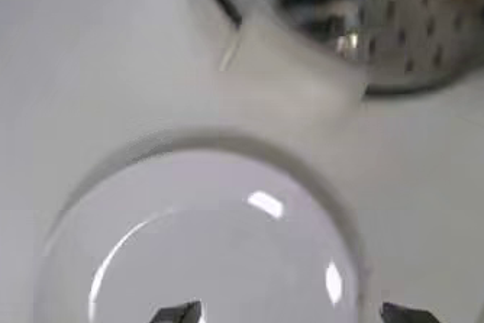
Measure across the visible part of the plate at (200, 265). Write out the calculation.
Real size ≈ 29.2 cm
Edges: (35, 312), (337, 232)
Apparent size = sqrt((337 - 35)^2 + (312 - 232)^2) = 312 px
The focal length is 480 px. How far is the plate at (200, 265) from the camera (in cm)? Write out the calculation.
Distance = focal length * real size / apparent size = 480 * 29.2 / 312 = 44.9 cm
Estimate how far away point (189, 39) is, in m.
0.460
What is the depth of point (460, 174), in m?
0.519
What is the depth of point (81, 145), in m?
0.447
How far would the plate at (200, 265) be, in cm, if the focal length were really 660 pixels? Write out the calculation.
Distance = focal length * real size / apparent size = 660 * 29.2 / 312 = 61.8 cm
